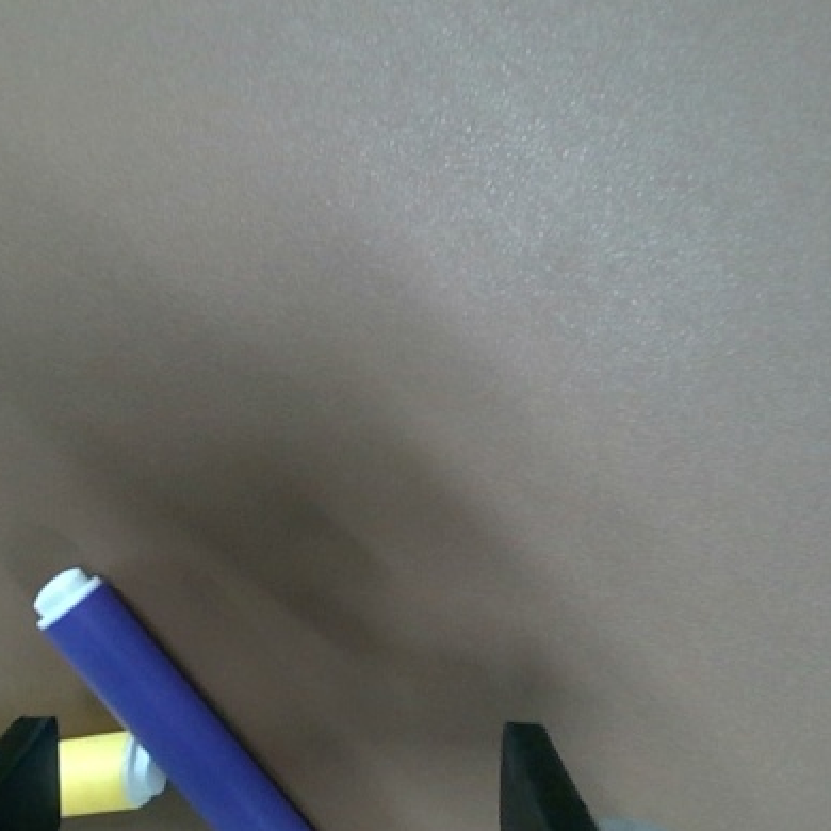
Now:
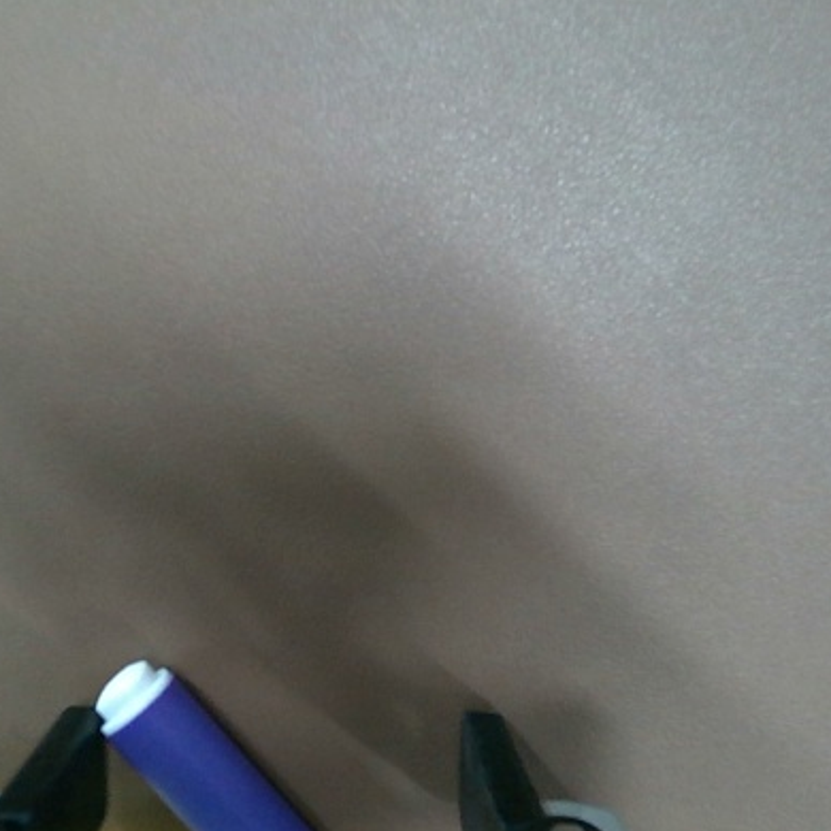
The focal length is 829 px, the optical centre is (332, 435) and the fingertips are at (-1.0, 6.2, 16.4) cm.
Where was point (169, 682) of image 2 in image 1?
[99, 586]
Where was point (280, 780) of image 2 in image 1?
[200, 683]
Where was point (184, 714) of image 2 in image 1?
[112, 614]
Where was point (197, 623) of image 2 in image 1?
[134, 542]
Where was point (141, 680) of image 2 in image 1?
[74, 583]
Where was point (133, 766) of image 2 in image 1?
[66, 660]
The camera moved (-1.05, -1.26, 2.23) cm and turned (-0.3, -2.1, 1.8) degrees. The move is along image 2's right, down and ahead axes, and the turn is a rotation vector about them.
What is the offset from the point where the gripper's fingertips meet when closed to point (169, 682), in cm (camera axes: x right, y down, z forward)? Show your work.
Match in image 1: (99, 586)
Lens distortion: small
Without the rotation = (99, 586) rotated by (0.3, 2.1, -1.8) degrees = (136, 587)
Disparity in y = 587 - 682 = -95 px
Pixels from centre = 587 - 435 = 152 px
Depth = (focal length * move down - pixels from centre * move ahead) / disparity = (829 * (-1.26) - 152 * 2.23) / (-95) = (-1044.54 - 338.96) / (-95) = -1383.5 / (-95) = 14.6 cm
Right of the camera = (x - centre x) * depth / focal length = (169 - 332) * 14.6 / 829 = -2.9 cm
Down from the camera = (y - centre y) * depth / focal length = (682 - 435) * 14.6 / 829 = 4.4 cm
From the fingertips = (right, down, depth) - fingertips = (-2.9, 4.4, 14.6) - (-1.0, 6.2, 16.4) = (-1.9, -1.8, -1.8) cm
Would the fingertips close on that exact spot? no
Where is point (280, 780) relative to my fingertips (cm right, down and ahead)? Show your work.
Match in image 1: (200, 683)
Lens distortion: small
Without the rotation = (200, 683) rotated by (0.3, 2.1, -1.8) degrees = (239, 681)
Disparity in y = 681 - 780 = -99 px
Pixels from centre = 681 - 435 = 246 px
Depth = (focal length * move down - pixels from centre * move ahead) / disparity = (829 * (-1.26) - 246 * 2.23) / (-99) = (-1044.54 - 548.58) / (-99) = -1593.12 / (-99) = 16.1 cm
Right of the camera = (x - centre x) * depth / focal length = (280 - 332) * 16.1 / 829 = -1.0 cm
Down from the camera = (y - centre y) * depth / focal length = (780 - 435) * 16.1 / 829 = 6.7 cm
From the fingertips = (right, down, depth) - fingertips = (-1.0, 6.7, 16.1) - (-1.0, 6.2, 16.4) = (0.0, 0.5, -0.3) cm
Would the fingertips close on that exact spot? yes
